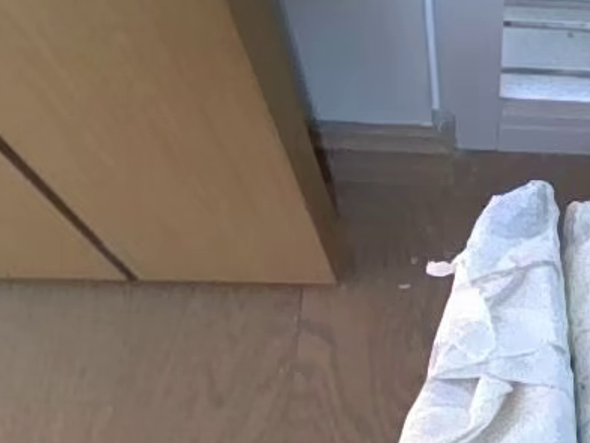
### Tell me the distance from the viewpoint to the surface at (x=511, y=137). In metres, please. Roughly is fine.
roughly 0.76 m

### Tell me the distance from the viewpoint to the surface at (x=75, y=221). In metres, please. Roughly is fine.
roughly 0.65 m

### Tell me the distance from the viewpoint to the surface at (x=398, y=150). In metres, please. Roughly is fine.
roughly 0.74 m

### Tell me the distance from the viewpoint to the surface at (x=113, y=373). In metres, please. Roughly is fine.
roughly 0.75 m

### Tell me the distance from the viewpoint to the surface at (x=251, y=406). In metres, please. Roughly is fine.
roughly 0.72 m

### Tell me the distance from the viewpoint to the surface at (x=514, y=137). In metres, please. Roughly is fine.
roughly 0.76 m

